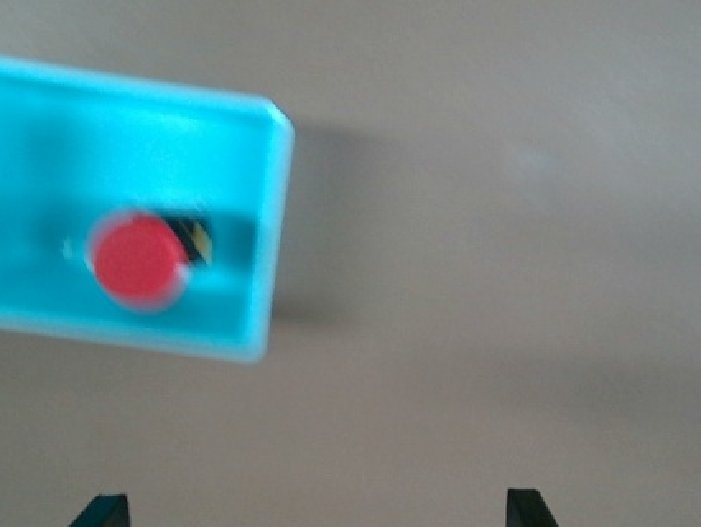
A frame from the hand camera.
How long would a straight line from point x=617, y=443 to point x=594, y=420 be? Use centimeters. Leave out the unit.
2.1
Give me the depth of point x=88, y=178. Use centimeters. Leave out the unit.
33.0
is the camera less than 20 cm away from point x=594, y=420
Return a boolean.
false
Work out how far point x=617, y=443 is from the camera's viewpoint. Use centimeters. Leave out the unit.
36.9
